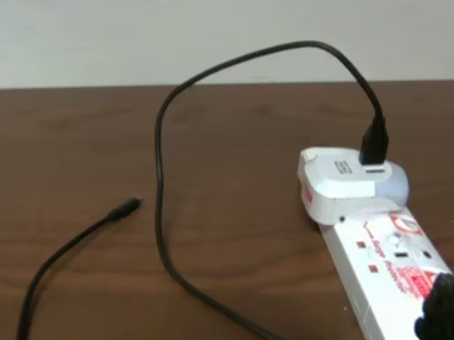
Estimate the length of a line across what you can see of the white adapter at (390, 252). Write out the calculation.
True size ≈ 6.6 cm
Opposite edges: (339, 275), (425, 237)
Size in pixels = √((425 - 339)² + (275 - 237)²) = 94 px
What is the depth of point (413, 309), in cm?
27.4
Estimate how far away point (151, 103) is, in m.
0.58
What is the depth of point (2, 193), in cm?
43.0
